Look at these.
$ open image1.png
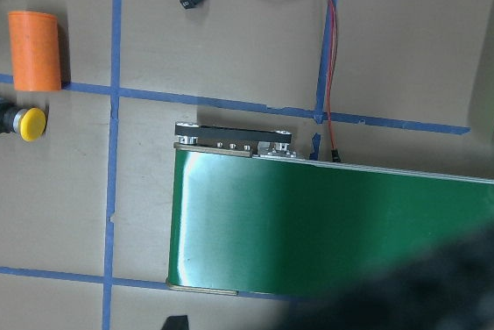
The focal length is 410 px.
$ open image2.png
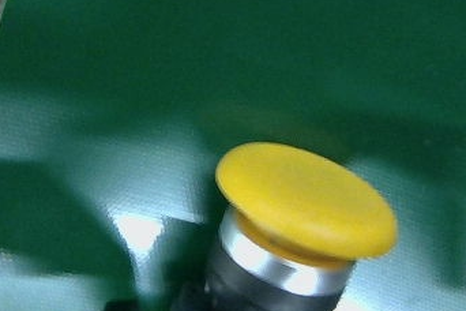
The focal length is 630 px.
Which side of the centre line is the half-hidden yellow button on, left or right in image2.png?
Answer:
Right
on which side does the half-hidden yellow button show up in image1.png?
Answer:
Left
